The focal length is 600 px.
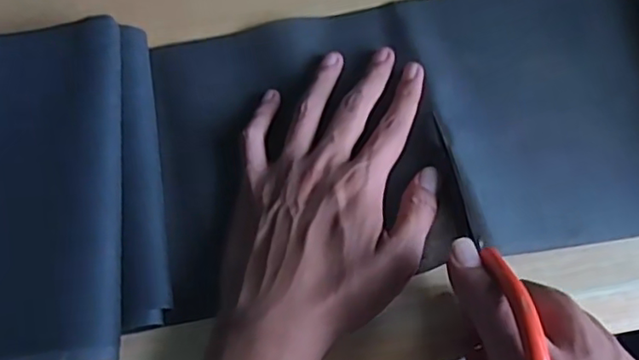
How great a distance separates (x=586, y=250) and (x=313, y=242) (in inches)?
6.85

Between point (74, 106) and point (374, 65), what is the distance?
196 millimetres

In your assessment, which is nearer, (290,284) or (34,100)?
(290,284)

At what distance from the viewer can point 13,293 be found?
1.114ft

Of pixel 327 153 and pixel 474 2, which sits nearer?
pixel 327 153

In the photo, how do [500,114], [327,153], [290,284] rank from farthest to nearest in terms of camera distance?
[500,114] > [327,153] > [290,284]

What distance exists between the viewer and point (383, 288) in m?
0.328

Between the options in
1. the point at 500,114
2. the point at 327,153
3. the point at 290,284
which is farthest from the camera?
the point at 500,114

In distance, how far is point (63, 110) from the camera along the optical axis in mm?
382

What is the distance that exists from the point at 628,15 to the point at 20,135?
0.418 m

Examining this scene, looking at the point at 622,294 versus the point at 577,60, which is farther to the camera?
the point at 577,60

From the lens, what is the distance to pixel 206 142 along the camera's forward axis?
1.316ft

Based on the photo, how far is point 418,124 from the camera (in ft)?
1.284

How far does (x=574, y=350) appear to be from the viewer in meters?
0.266

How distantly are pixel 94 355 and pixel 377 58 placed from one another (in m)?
0.255

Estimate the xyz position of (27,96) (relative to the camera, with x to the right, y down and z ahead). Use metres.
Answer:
(-0.186, -0.053, 0.383)

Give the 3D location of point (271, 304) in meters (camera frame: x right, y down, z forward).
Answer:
(-0.026, 0.067, 0.322)

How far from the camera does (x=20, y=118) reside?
0.377m

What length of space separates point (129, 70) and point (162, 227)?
0.111 metres

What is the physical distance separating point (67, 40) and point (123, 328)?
0.192m

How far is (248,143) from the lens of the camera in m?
0.378

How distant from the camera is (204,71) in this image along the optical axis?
0.424m

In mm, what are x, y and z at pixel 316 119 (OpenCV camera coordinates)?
(-2, -39, 382)
